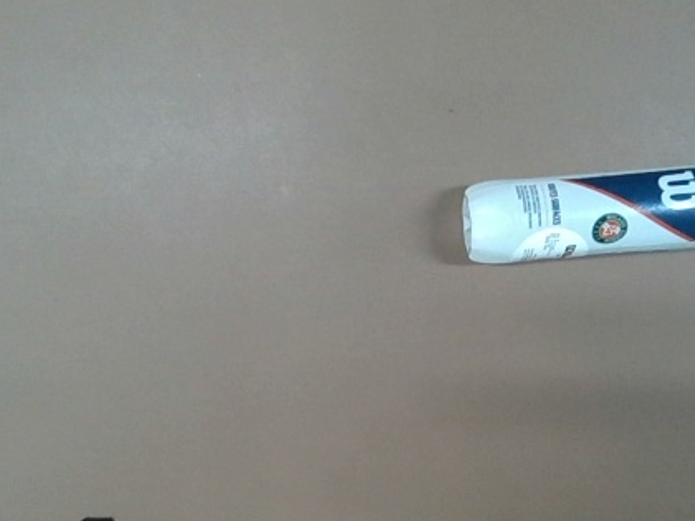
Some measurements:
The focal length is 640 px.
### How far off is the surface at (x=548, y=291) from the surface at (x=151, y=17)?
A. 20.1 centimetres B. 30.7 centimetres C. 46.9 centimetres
C. 46.9 centimetres

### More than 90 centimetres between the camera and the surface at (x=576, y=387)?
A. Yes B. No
B. No

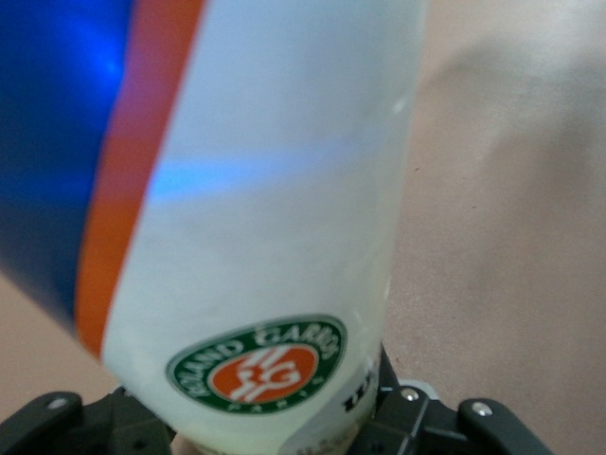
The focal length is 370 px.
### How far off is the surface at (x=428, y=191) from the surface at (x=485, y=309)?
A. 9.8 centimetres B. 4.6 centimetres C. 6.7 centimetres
A. 9.8 centimetres

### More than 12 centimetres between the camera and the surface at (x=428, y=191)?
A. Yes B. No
A. Yes

